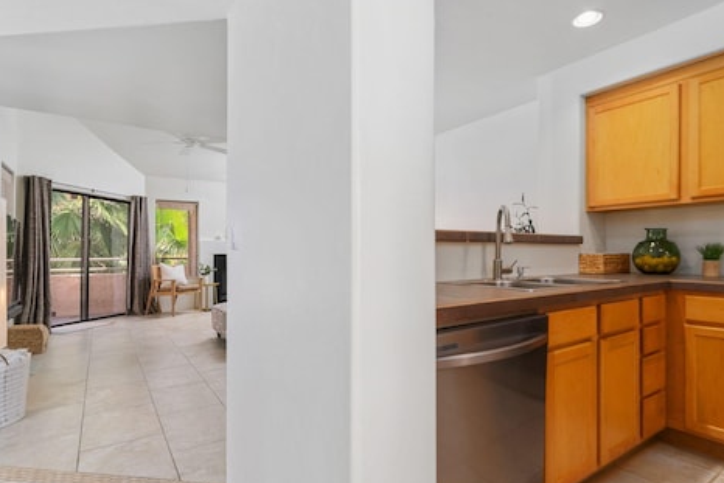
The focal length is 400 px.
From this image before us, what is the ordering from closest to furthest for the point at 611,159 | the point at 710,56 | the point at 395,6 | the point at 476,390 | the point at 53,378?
the point at 395,6
the point at 476,390
the point at 710,56
the point at 611,159
the point at 53,378

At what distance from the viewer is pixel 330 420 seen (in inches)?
34.8

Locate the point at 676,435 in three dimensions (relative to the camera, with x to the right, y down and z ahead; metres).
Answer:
(1.71, 1.06, 2.03)

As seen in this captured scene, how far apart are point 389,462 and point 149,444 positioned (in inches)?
77.8

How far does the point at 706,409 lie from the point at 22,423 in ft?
12.8

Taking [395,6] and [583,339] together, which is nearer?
[395,6]

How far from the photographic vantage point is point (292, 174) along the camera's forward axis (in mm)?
1117

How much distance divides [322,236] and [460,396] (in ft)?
2.07

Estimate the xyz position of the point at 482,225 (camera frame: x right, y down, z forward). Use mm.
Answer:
(1218, -142, 3970)

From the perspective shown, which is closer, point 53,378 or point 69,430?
point 69,430

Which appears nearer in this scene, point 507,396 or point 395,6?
point 395,6

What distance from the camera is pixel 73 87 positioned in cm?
303

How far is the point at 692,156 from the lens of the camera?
7.56ft

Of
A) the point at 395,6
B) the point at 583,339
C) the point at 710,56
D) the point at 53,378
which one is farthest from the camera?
the point at 53,378

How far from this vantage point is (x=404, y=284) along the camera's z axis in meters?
0.89

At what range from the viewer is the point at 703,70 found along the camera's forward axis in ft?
7.46

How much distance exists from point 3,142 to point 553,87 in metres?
5.06

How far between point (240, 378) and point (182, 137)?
4.05 metres

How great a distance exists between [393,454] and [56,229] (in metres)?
6.72

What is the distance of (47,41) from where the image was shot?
2.39 metres

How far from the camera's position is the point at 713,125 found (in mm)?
2225

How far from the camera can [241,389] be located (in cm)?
153

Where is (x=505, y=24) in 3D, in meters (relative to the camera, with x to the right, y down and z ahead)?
(0.86, -1.28, 2.42)
